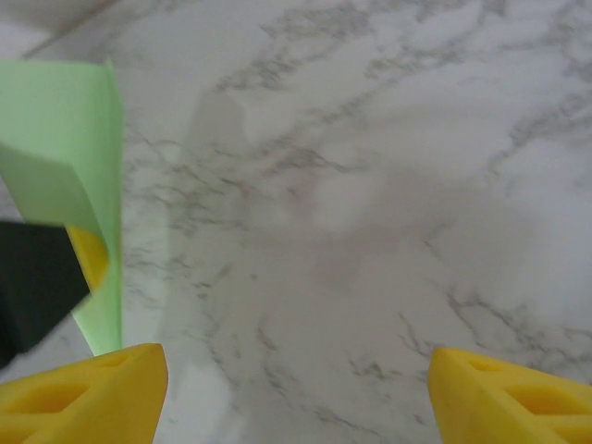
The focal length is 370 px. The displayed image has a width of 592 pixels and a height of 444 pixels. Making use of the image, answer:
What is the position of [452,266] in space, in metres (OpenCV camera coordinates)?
(0.071, 0.019, 0.165)

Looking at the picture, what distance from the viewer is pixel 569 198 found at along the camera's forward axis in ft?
0.493

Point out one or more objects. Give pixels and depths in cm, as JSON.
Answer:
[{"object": "counter", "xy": [370, 186], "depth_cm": 19.4}]

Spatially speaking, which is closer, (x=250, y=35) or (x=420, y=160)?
(x=420, y=160)

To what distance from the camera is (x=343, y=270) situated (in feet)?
0.619

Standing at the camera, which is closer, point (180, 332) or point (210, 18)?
point (180, 332)

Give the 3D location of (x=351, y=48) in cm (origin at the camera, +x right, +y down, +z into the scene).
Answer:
(3.4, -10.9, 22.4)

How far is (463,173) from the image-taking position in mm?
173

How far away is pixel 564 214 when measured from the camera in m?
0.150

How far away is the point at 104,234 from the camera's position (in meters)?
0.199

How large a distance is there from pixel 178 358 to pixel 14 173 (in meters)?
0.137

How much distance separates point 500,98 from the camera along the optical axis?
0.174 m

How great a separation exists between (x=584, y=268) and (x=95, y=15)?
0.494m

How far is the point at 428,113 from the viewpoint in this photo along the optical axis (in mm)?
189

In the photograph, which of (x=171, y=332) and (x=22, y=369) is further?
(x=22, y=369)

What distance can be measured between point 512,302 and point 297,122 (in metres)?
0.153

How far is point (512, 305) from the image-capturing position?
5.90 inches

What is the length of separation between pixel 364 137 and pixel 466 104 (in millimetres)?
53
